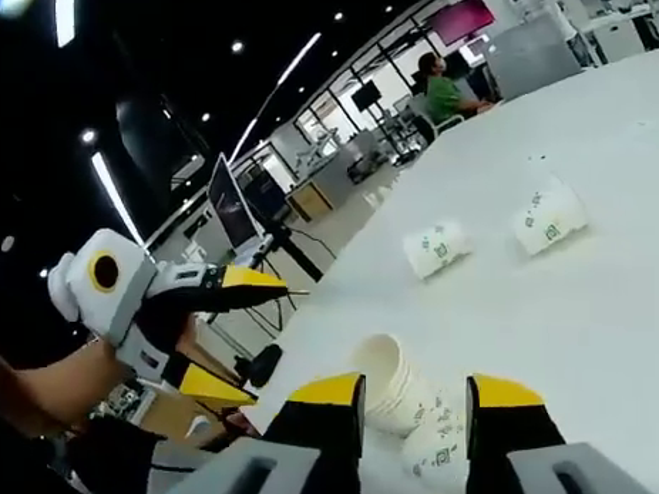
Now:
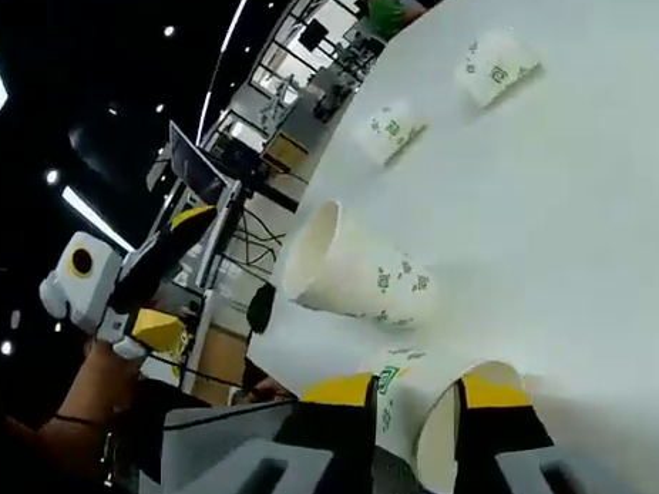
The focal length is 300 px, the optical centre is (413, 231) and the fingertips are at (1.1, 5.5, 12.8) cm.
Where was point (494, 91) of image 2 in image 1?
[544, 245]
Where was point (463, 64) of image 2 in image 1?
[523, 215]
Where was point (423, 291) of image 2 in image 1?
[447, 422]
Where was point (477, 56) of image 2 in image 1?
[538, 212]
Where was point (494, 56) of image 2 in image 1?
[553, 217]
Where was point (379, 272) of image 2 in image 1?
[418, 407]
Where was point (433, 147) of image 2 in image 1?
[475, 278]
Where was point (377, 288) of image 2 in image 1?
[413, 418]
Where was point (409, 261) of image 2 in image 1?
[441, 396]
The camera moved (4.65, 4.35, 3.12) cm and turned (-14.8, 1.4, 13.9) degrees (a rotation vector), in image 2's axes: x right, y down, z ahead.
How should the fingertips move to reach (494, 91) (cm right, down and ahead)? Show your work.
In image 1: (544, 245)
Lens distortion: too large to triangulate
Estimated depth ≈ 27.3 cm
Right of the camera ≈ 8.2 cm
Down from the camera ≈ -14.2 cm
Offset = (right, down, depth) - fingertips = (8.2, -14.2, 27.3) - (1.1, 5.5, 12.8) = (7.1, -19.7, 14.5) cm
If I closed now, would that point be between the fingertips? no
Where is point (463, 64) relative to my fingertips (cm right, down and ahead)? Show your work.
In image 1: (523, 215)
Lens distortion: too large to triangulate
Estimated depth ≈ 26.8 cm
Right of the camera ≈ 5.1 cm
Down from the camera ≈ -17.0 cm
Offset = (right, down, depth) - fingertips = (5.1, -17.0, 26.8) - (1.1, 5.5, 12.8) = (4.0, -22.5, 14.0) cm
If I closed now, would that point be between the fingertips? no
